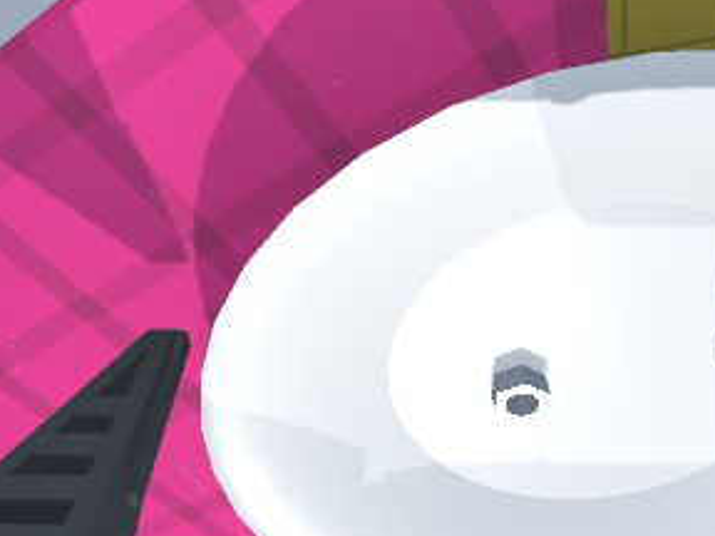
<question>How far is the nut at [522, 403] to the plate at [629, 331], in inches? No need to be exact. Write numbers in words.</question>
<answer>one inch</answer>
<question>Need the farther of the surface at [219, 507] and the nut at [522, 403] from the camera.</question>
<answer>the surface at [219, 507]</answer>
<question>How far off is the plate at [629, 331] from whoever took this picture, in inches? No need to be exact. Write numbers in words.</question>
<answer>five inches</answer>
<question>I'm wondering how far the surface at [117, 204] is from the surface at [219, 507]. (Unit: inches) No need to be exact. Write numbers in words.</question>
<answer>three inches</answer>
